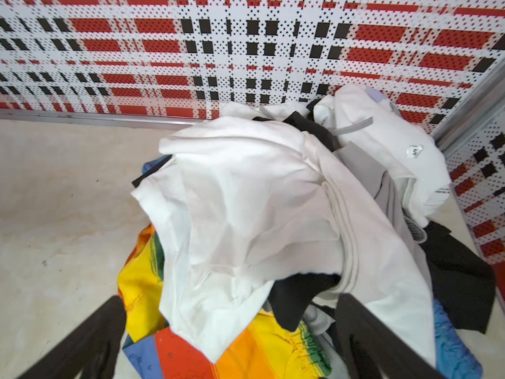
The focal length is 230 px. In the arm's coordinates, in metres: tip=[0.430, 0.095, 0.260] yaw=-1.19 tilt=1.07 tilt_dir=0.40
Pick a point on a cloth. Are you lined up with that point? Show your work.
Cloth: pixel (464, 282)
Going straight down, the gripper lands at: (235, 332)
Offset right in the picture ~ 0.305 m
Offset up in the picture ~ 0.050 m
Picture right, in the arm's axes = (cos(yaw), sin(yaw)) = (cos(-1.19), sin(-1.19)) = (0.372, -0.928)
Picture up, in the arm's axes = (-sin(yaw), cos(yaw)) = (0.928, 0.372)
Move = offset right * picture right + offset up * picture up = 0.305 * (0.372, -0.928) + 0.050 * (0.928, 0.372) = (0.160, -0.264) m
Goal = tip + move = (0.430, 0.095) + (0.160, -0.264) = (0.590, -0.169) m
Distance to move = sqrt(0.160**2 + (-0.264)**2) = 0.309 m
Lined up (within 0.02 m)? 0.309 >= 0.02, so no
